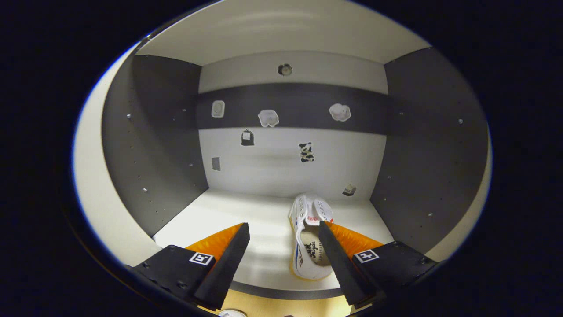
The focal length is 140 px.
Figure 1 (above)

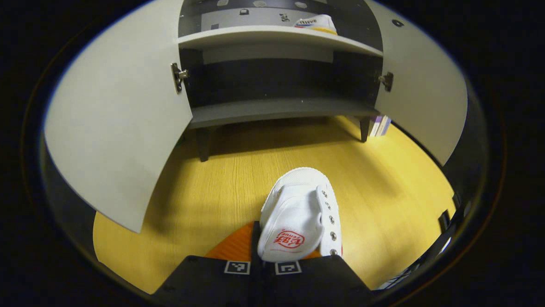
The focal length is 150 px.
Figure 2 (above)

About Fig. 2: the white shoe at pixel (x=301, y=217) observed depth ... 12 centimetres.
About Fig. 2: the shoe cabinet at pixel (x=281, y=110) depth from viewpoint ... 27 centimetres.
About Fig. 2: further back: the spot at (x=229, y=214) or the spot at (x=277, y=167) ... The spot at (x=277, y=167).
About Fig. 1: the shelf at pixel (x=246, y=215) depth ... 29 centimetres.
